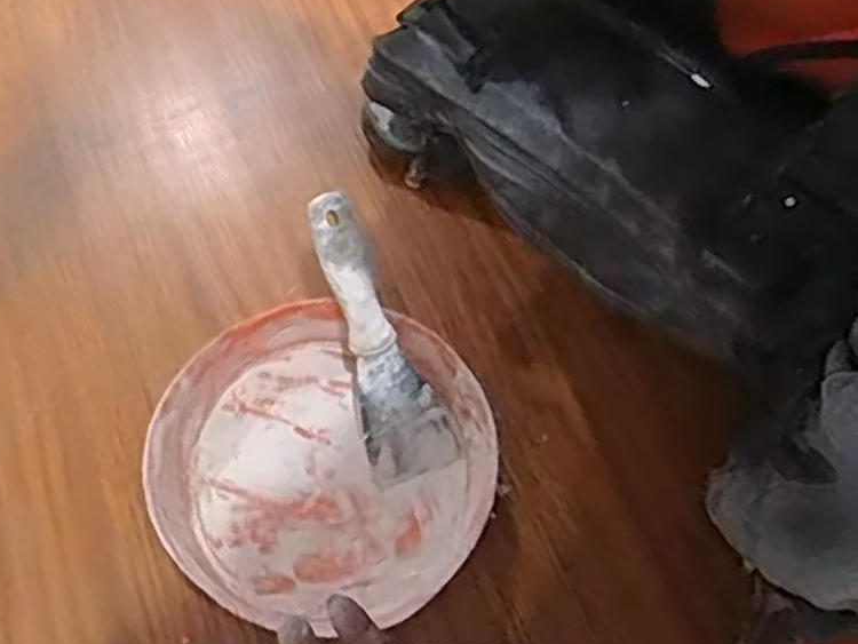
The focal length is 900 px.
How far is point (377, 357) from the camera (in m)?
0.580
